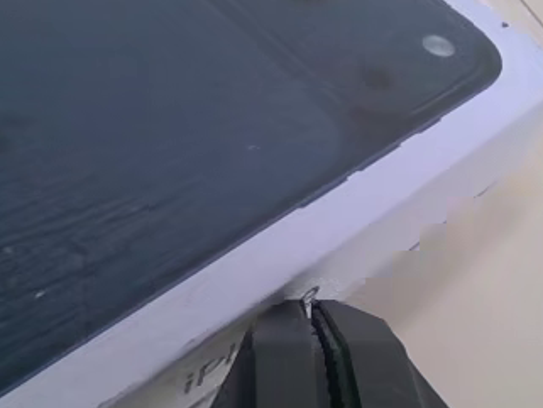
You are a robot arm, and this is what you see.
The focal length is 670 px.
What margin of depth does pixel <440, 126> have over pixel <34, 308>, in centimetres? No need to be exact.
approx. 3 centimetres

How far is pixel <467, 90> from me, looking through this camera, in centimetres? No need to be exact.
approx. 12 centimetres

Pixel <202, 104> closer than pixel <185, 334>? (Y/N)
N

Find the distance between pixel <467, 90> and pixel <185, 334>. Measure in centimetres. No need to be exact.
approx. 7 centimetres

